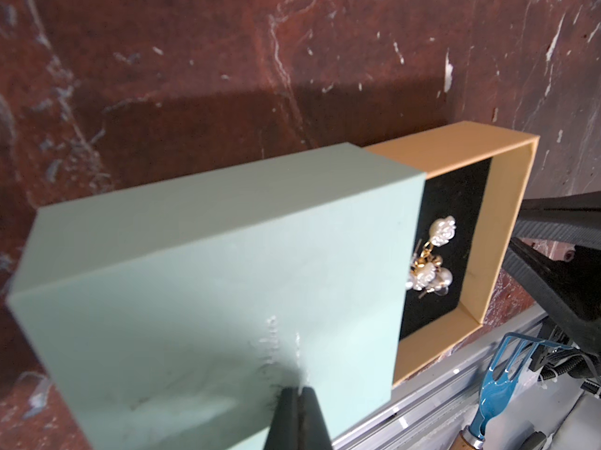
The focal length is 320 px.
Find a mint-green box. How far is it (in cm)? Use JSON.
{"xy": [201, 291], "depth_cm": 6.4}
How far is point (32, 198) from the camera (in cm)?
7.4
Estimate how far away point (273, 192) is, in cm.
7.7
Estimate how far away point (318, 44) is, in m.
0.09
